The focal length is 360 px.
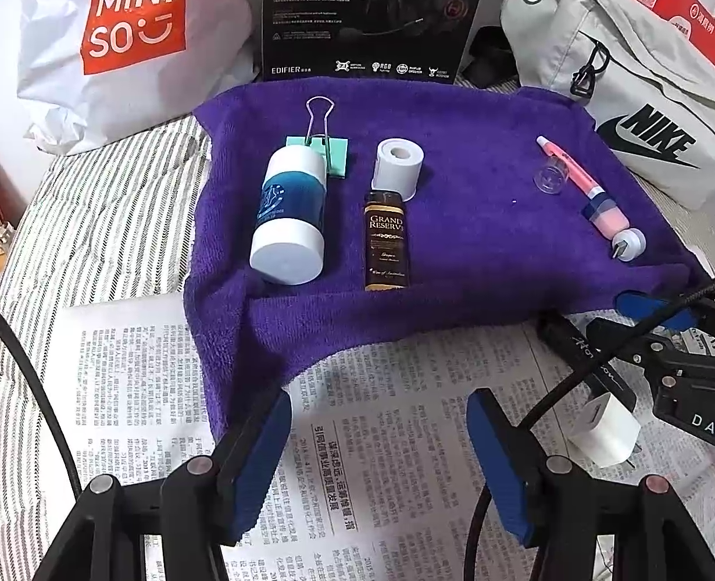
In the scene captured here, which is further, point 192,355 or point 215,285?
point 192,355

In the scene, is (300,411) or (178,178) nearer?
(300,411)

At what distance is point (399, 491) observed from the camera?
0.449 ft

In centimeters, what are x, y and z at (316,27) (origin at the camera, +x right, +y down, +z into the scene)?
(-4.3, -25.0, 27.1)

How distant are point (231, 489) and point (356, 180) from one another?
20.4cm

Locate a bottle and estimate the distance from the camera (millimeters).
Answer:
(288, 213), 164 millimeters

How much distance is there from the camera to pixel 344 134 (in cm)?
26.2

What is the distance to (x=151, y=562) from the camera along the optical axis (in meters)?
0.103

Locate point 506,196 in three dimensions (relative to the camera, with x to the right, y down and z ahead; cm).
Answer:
(10.9, -7.0, 24.1)

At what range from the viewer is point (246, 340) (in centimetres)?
13.3

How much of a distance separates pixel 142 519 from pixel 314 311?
0.325 ft

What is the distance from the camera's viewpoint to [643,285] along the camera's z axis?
0.176m

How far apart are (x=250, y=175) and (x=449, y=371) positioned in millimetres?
161

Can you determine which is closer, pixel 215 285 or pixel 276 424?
pixel 276 424

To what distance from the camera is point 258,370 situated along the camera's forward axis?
0.145 meters

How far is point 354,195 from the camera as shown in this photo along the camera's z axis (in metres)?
0.224

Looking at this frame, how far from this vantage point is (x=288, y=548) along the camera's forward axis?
118 millimetres

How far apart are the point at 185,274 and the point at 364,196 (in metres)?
0.117
